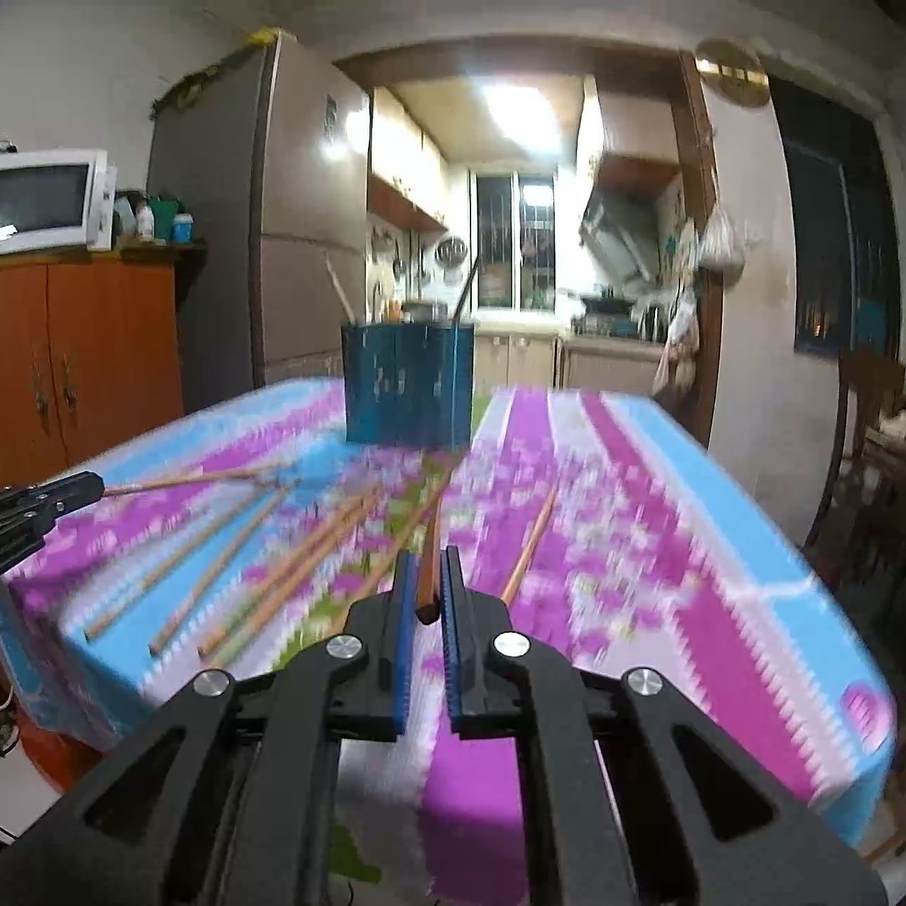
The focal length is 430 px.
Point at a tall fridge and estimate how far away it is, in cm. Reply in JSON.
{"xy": [265, 149], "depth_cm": 83.4}
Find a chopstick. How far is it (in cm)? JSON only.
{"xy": [265, 511], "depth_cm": 32.8}
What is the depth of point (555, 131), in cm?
230.1
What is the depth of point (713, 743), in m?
0.046
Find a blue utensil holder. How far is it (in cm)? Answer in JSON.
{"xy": [408, 375], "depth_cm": 43.7}
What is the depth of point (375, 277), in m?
2.853
